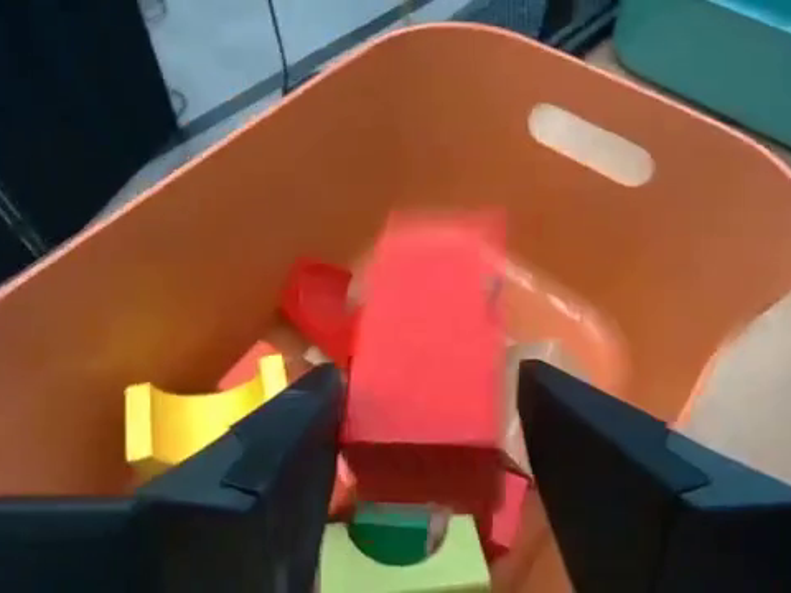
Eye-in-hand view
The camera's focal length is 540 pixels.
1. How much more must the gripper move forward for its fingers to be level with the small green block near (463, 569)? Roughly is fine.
0.05 metres ahead.
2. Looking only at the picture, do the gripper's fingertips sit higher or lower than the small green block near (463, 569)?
In the picture, the gripper's fingertips appear higher than the small green block near (463, 569).
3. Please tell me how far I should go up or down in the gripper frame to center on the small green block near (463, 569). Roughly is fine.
Move the gripper 0.10 metres down.
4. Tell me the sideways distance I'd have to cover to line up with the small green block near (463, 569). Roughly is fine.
0.02 metres to the right or so.
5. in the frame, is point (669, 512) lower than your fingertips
Yes.
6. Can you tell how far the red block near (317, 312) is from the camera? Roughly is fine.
Maybe 0.24 metres.
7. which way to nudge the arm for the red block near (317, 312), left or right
It's left for the red block near (317, 312).
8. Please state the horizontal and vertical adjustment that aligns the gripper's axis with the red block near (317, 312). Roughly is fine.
The gripper should go 0.04 metres to the left and 0.03 metres down.
